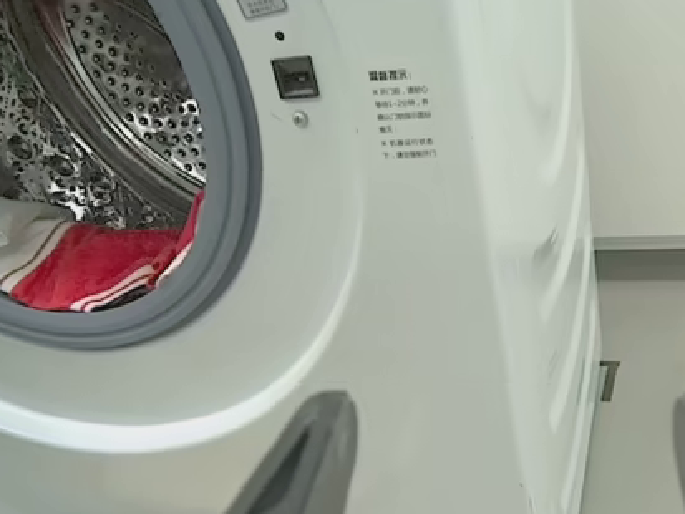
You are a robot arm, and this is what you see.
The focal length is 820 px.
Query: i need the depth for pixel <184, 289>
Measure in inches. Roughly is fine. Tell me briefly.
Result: From where the picture was taken, pixel <184, 289> is about 21 inches away.
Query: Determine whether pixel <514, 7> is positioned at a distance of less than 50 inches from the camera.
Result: Yep.
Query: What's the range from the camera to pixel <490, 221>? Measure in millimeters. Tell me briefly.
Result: Looking through the camera, pixel <490, 221> is about 425 millimeters away.
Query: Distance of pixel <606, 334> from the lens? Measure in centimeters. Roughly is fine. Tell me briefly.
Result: From the lens, pixel <606, 334> is about 97 centimeters away.
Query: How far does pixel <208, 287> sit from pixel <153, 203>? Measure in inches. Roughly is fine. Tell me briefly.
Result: Measured point to point, pixel <153, 203> and pixel <208, 287> are 6 inches apart.
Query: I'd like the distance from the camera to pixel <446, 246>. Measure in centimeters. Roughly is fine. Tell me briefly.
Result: The distance between the lens and pixel <446, 246> is 43 centimeters.
